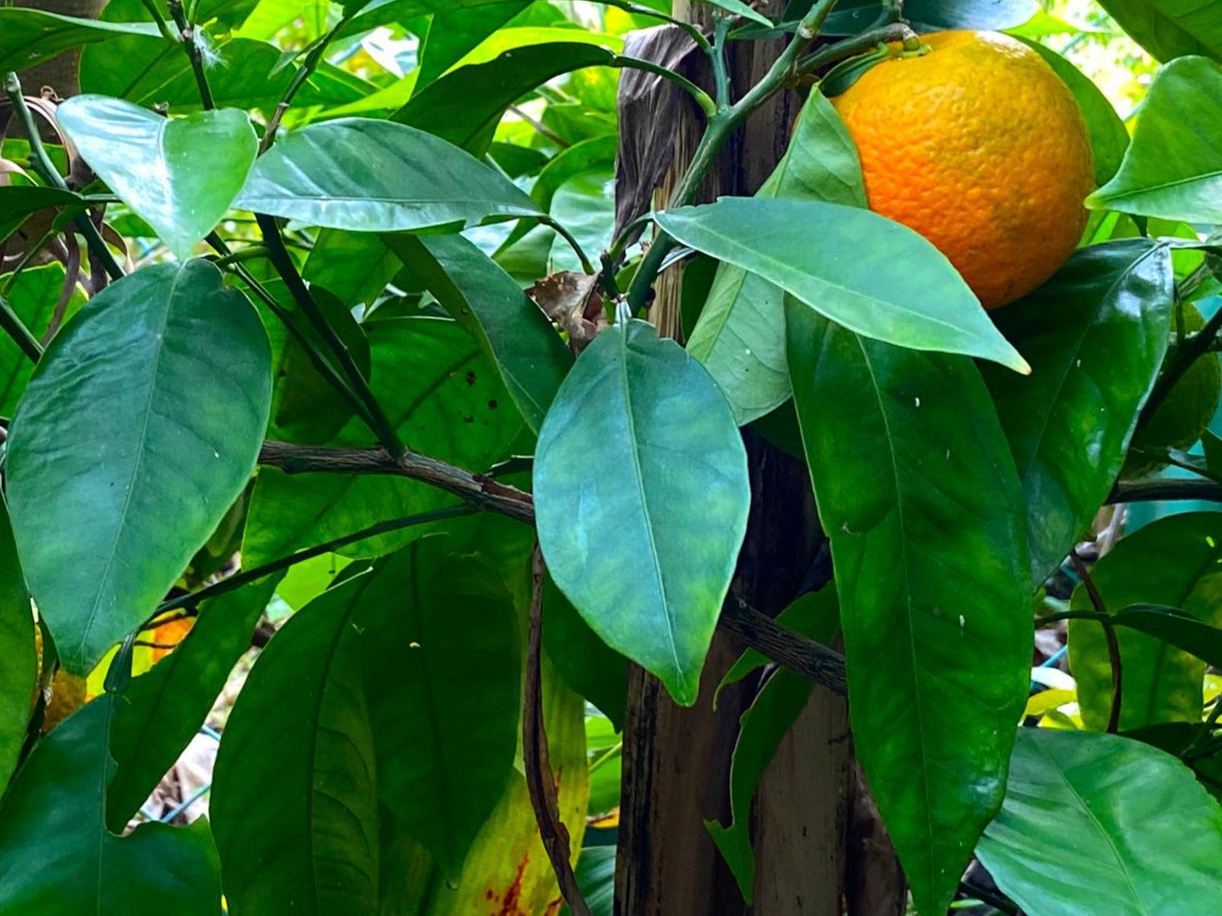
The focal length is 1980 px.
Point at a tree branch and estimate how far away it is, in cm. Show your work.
Location: (524, 511)
Endpoints: (268, 442), (841, 667)
Apparent span = sqrt((841 - 268)**2 + (667 - 442)**2) = 616 px
Actual span ~ 16.5 cm
Depth = focal length * actual span / apparent span = 1980 * 16.5 / 616 = 53.0 cm
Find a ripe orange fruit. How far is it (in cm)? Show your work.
Location: (974, 157)
Endpoints: (898, 53), (1057, 267)
Apparent span = sqrt((1057 - 898)**2 + (267 - 53)**2) = 267 px
Actual span ~ 6.8 cm
Depth = focal length * actual span / apparent span = 1980 * 6.8 / 267 = 50.4 cm
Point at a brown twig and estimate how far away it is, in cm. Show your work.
Location: (1109, 639)
Endpoints: (1077, 550), (1119, 728)
Apparent span = sqrt((1119 - 1077)**2 + (728 - 550)**2) = 183 px
Actual span ~ 5.7 cm
Depth = focal length * actual span / apparent span = 1980 * 5.7 / 183 = 61.7 cm
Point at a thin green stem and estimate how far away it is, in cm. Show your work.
Location: (297, 558)
Endpoints: (147, 622), (471, 506)
Apparent span = sqrt((471 - 147)**2 + (622 - 506)**2) = 344 px
Actual span ~ 9.9 cm
Depth = focal length * actual span / apparent span = 1980 * 9.9 / 344 = 57.0 cm
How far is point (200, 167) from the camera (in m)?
0.424
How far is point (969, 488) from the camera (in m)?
0.477
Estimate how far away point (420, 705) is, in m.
0.596
